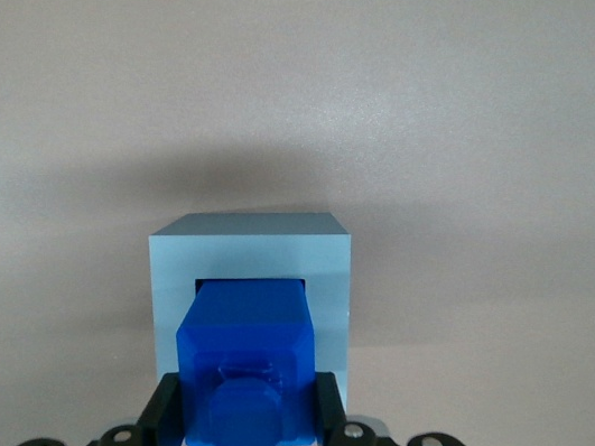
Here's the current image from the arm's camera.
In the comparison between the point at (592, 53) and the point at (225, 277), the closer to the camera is the point at (225, 277).
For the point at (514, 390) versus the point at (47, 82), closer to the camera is the point at (47, 82).
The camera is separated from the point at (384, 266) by 27.8cm.
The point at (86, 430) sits 28.9cm from the camera.
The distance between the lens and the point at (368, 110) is 26.3cm.
